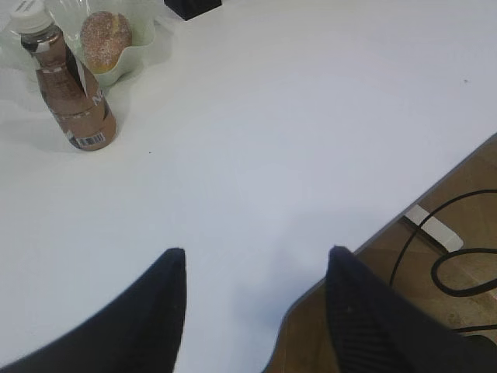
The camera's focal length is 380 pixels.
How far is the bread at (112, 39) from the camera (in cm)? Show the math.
Real size ≈ 6.4 cm
Opposite edges: (82, 45), (131, 36)
Size in the image = sqrt((131 - 82)^2 + (45 - 36)^2) = 50 px
Depth = focal length * real size / size in the image = 380 * 6.4 / 50 = 48.6 cm
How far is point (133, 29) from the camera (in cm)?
55.7
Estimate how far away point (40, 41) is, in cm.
34.7
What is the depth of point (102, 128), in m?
0.43
